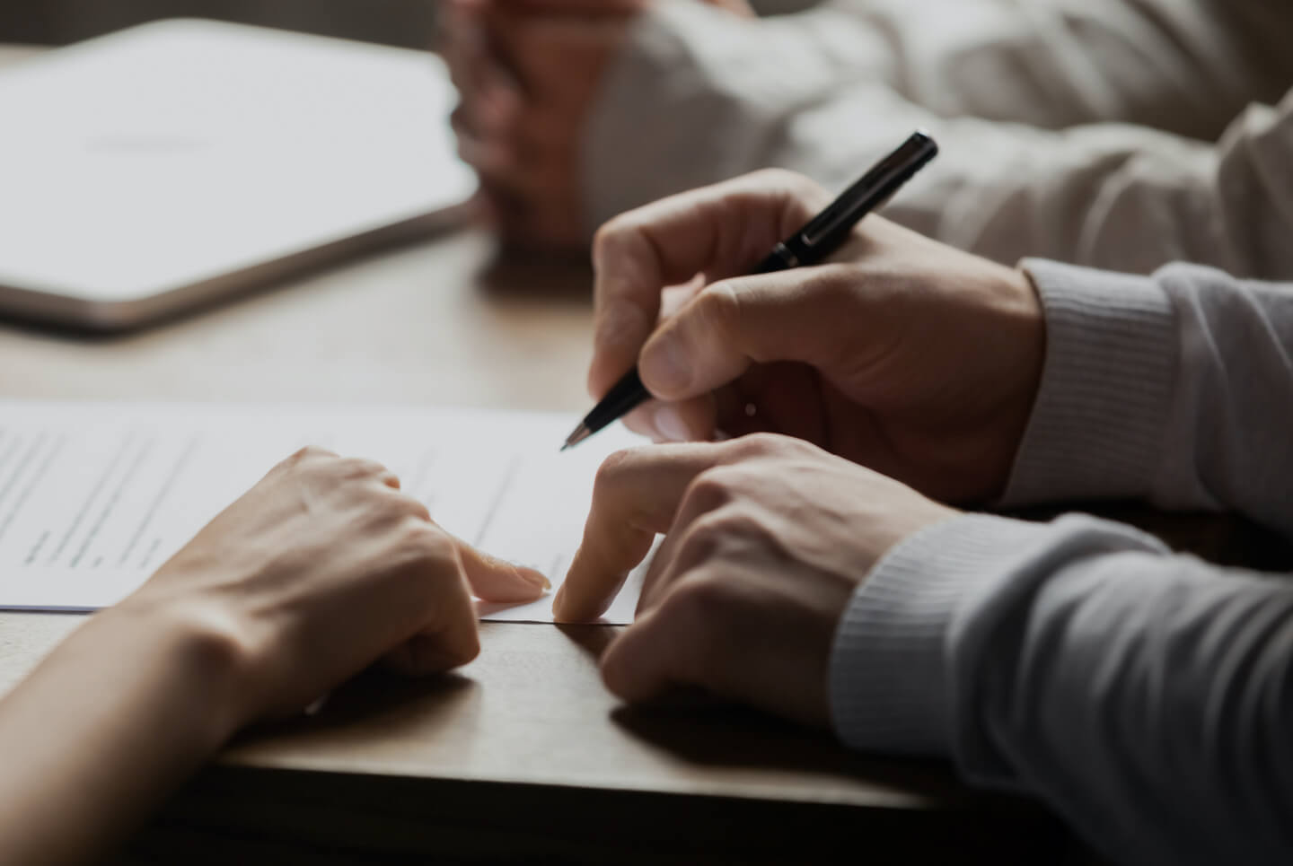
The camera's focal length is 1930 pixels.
Checking: how far is the ribbed cuff near (x=1095, y=387) from my camera right now?
A) 3032 mm
B) 1675 mm
C) 511 mm
D) 925 mm
C) 511 mm
